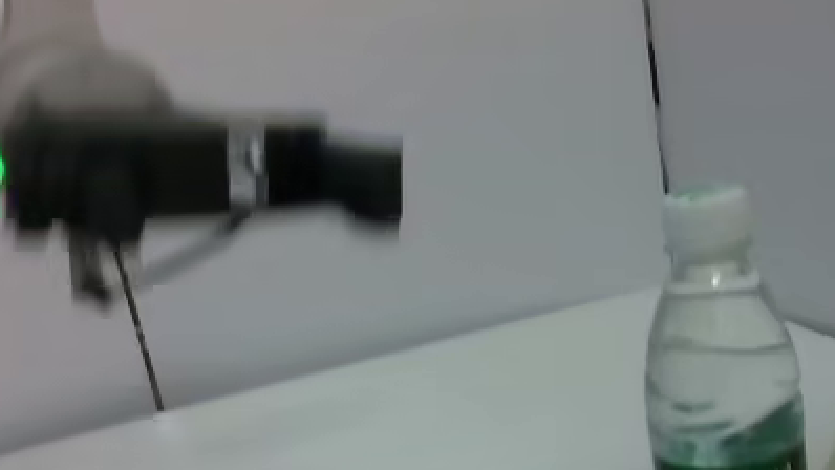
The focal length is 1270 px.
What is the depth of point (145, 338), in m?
0.882
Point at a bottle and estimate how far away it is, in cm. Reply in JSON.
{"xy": [720, 380], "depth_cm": 46.2}
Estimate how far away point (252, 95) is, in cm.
86.0
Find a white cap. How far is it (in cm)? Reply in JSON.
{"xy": [708, 223], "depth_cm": 45.0}
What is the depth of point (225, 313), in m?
0.896
